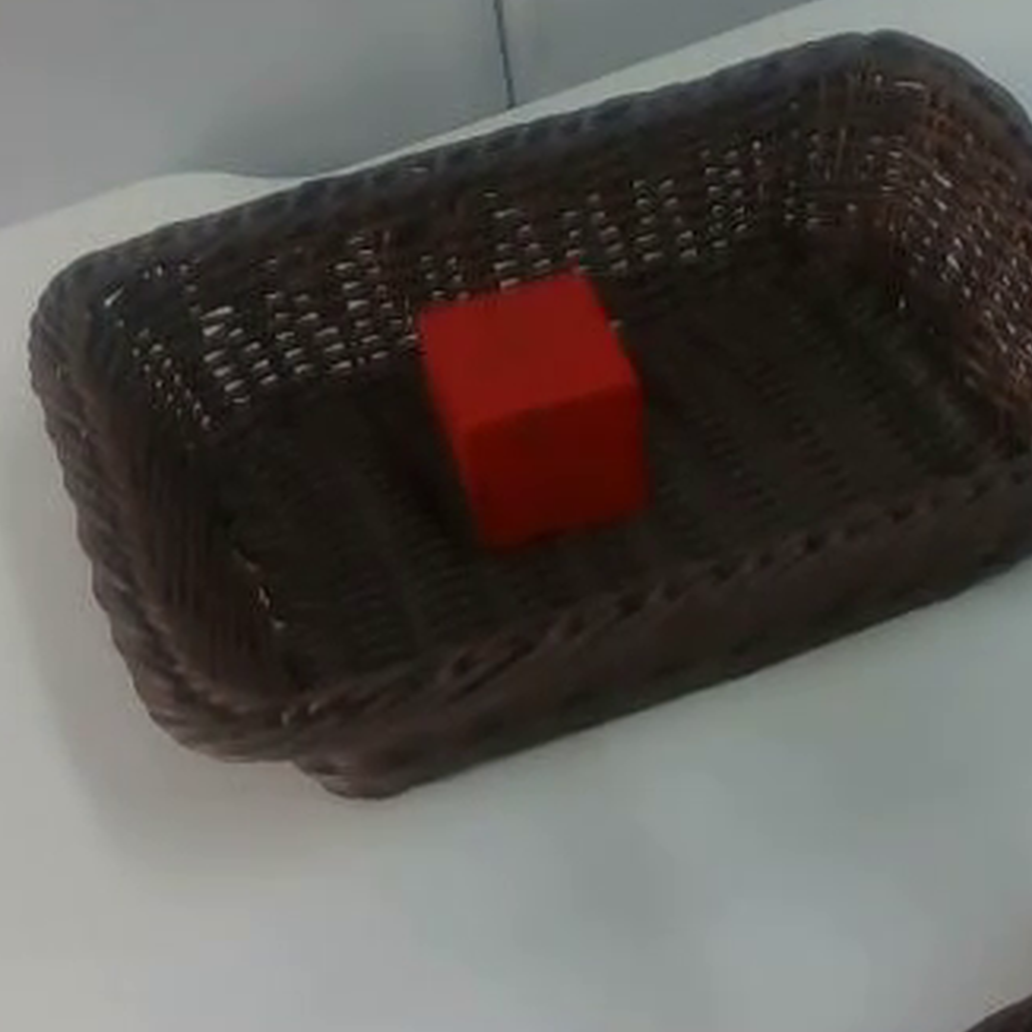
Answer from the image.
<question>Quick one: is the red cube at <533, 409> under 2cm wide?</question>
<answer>Nope.</answer>
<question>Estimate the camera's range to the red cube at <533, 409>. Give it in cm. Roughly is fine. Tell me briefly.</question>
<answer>The distance from the camera to the red cube at <533, 409> is 51cm.</answer>
